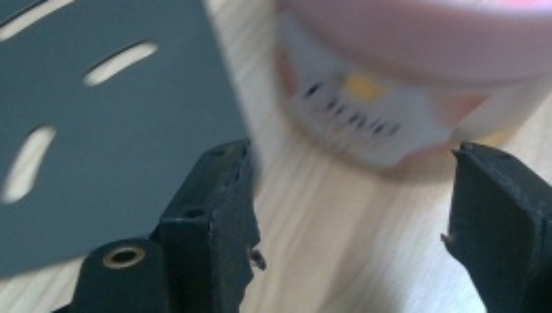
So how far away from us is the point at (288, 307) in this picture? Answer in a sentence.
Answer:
The depth is 4.9 inches.
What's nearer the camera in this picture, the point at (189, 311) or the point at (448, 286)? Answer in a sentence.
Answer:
That's the point at (189, 311).
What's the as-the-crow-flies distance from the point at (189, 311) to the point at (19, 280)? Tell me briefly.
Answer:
Close to 2.9 inches.
